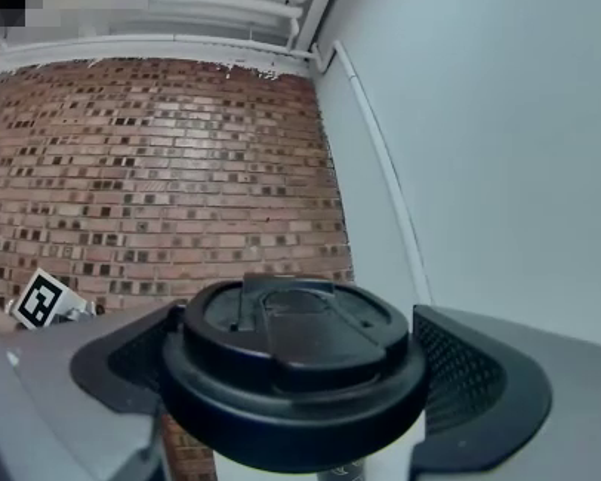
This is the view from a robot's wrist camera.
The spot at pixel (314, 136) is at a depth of 119.2 centimetres.
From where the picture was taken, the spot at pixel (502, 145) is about 39.2 centimetres away.
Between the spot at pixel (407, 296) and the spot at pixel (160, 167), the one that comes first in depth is the spot at pixel (407, 296).
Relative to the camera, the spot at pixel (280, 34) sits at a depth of 131.8 centimetres.
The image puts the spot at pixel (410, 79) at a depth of 60.1 centimetres.
